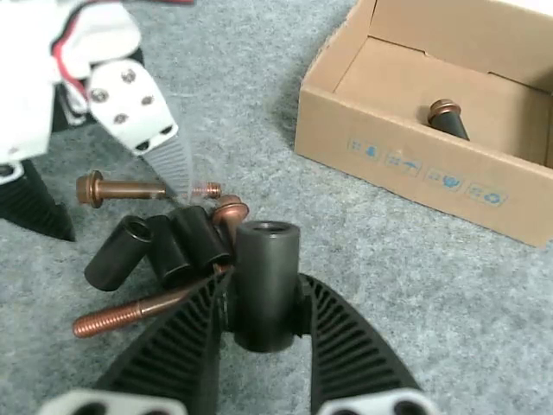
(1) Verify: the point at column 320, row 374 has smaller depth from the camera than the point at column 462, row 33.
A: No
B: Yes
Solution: B
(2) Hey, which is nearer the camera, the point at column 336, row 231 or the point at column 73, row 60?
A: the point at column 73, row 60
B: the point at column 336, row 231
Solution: A
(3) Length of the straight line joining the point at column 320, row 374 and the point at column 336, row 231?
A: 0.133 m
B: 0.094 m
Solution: A
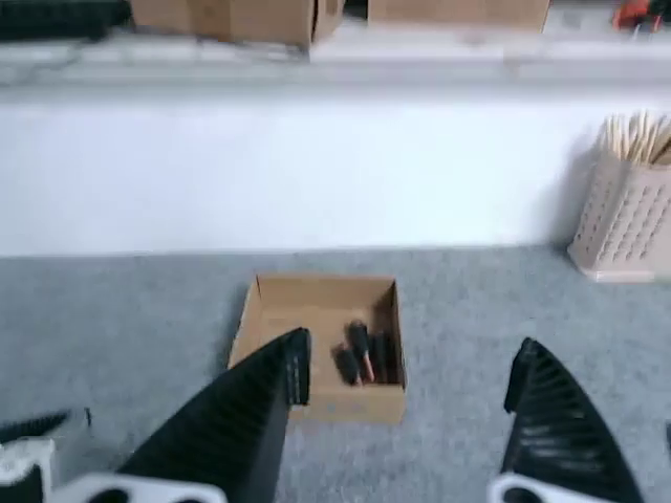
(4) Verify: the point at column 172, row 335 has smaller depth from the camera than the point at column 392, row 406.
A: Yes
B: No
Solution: B
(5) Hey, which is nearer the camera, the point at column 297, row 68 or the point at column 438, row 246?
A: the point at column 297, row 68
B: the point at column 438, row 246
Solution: A
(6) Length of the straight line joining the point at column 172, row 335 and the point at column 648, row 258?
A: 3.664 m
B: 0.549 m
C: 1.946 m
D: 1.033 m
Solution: B
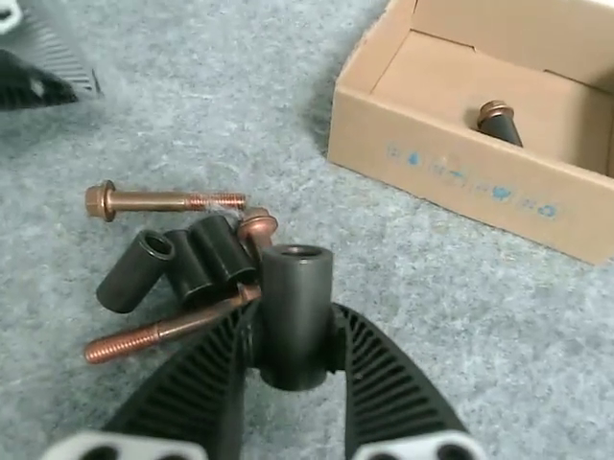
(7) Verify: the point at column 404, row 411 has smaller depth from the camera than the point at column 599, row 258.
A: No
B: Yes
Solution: B
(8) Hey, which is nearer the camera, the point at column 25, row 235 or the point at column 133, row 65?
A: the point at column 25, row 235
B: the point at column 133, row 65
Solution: A
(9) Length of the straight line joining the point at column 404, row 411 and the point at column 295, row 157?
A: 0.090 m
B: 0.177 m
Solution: B
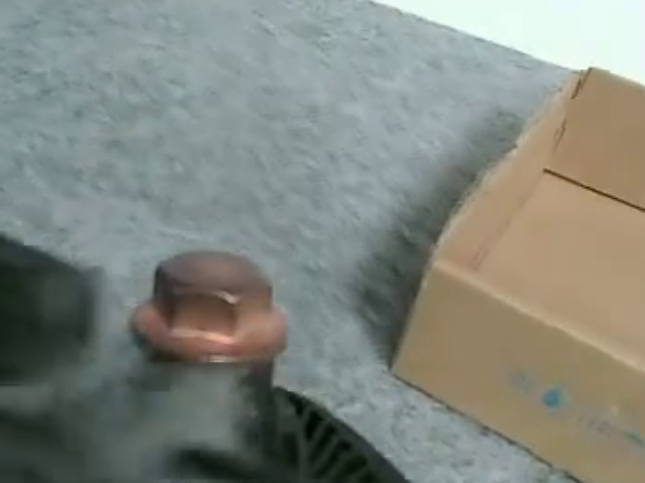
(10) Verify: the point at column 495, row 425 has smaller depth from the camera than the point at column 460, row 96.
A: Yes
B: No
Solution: A
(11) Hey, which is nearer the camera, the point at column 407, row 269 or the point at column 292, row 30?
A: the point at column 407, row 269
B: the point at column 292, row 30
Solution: A
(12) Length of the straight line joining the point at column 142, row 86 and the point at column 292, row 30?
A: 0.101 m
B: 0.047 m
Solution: A
